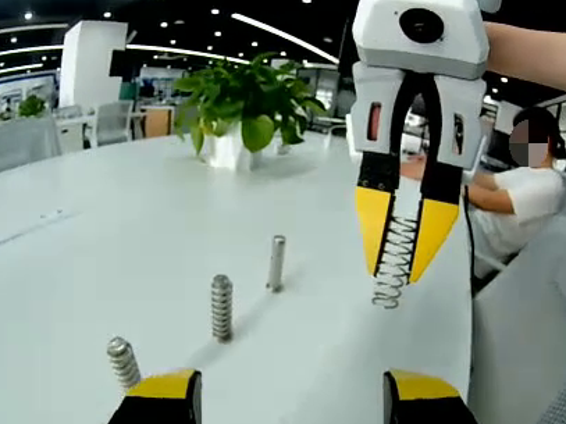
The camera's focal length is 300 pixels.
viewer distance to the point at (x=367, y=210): 0.16 metres
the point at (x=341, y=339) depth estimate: 0.24 metres
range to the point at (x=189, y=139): 1.15 metres
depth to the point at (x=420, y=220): 0.15 metres
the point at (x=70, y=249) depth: 0.31 metres
